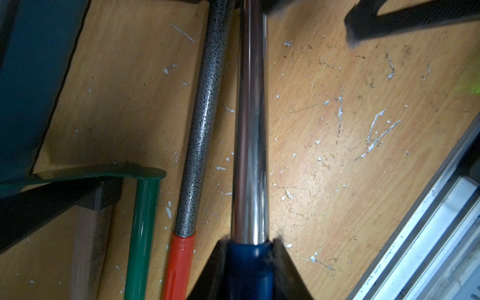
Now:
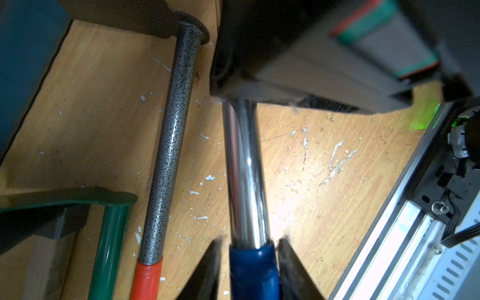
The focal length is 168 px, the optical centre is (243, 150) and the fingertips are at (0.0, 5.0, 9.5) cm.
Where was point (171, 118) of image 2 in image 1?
[204, 90]
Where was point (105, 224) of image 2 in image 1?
[138, 198]
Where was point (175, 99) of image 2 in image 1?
[209, 69]
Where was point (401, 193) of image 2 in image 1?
[454, 168]
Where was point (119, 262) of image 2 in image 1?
[153, 233]
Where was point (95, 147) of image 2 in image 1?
[124, 124]
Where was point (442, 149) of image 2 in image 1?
out of view
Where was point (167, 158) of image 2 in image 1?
[201, 132]
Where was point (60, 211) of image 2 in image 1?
[97, 184]
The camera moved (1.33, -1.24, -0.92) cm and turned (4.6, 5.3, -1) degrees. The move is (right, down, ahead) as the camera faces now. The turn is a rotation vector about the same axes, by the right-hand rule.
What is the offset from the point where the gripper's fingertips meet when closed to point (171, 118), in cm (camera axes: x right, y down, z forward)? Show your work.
Same point in image 1: (204, 90)
Lens distortion: small, but non-square pixels can throw off triangulation
Depth by eye ≈ 16.7 cm
Right of the camera ≈ -7.2 cm
Down from the camera ≈ -3.0 cm
Offset = (right, down, depth) − fingertips = (-7.2, -3.0, 16.7) − (0.0, 5.0, 9.5) = (-7.2, -8.0, 7.2) cm
Between the fingers? no
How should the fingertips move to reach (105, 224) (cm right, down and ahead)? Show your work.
Same point in image 1: (138, 198)
Lens distortion: small, but non-square pixels can throw off triangulation
Depth by eye ≈ 16.6 cm
Right of the camera ≈ -13.7 cm
Down from the camera ≈ 6.8 cm
Offset = (right, down, depth) − fingertips = (-13.7, 6.8, 16.6) − (0.0, 5.0, 9.5) = (-13.7, 1.8, 7.1) cm
Between the fingers? no
